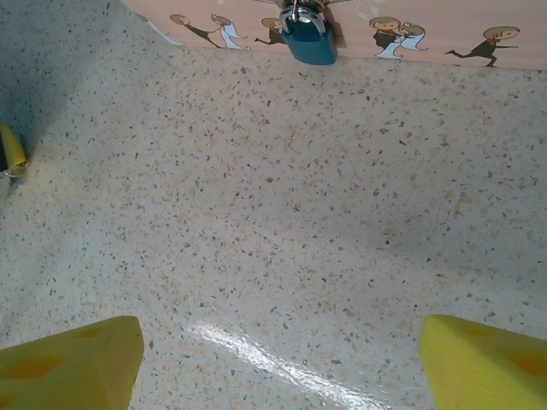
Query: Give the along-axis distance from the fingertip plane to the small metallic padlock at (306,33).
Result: 4.4 in
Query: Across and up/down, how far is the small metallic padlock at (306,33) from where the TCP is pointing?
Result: 0.5 in to the right, 3.0 in up
